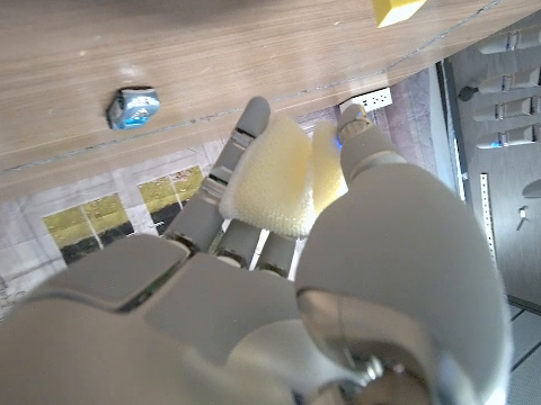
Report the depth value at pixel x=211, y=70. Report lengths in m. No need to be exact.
0.25 m.

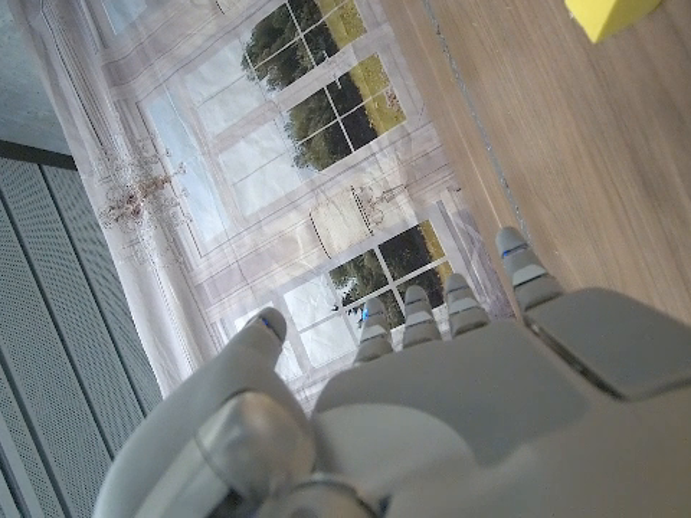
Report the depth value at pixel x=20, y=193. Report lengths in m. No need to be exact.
1.37 m.

